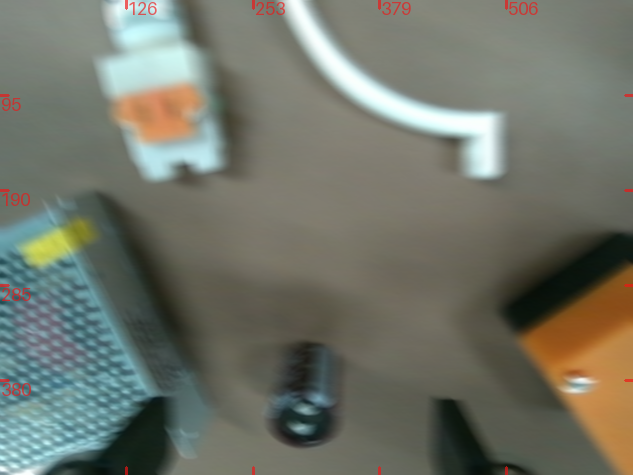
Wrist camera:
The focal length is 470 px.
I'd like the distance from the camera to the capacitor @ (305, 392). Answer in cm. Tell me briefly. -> Depth: 19.5 centimetres.
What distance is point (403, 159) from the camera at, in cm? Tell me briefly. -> It's 21.5 centimetres away.
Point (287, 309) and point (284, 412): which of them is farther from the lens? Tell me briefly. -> The more distant is point (287, 309).
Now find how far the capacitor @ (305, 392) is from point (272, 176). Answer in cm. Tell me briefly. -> approx 9.8 centimetres
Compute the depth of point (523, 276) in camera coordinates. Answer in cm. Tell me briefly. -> 22.5 centimetres.
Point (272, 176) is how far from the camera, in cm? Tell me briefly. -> Its depth is about 22.0 centimetres.
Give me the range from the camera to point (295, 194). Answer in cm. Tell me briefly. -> It's 22.1 centimetres away.
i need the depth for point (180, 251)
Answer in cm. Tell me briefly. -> Roughly 23.1 centimetres.
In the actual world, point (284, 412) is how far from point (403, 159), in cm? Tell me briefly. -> Around 12.3 centimetres.
